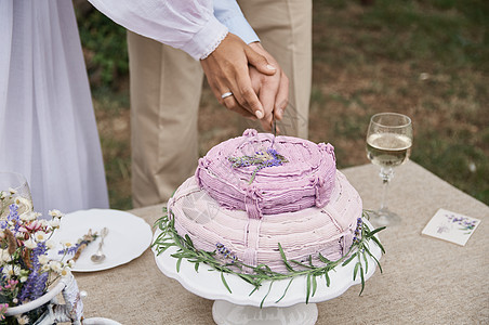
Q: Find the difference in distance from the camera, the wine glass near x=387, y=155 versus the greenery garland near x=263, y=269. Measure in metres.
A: 0.25
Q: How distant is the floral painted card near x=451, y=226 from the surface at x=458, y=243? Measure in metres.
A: 0.05
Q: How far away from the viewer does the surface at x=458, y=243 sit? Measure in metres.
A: 1.41
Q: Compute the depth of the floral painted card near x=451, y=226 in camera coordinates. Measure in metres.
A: 1.45
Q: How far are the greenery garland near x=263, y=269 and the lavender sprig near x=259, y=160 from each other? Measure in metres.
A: 0.17
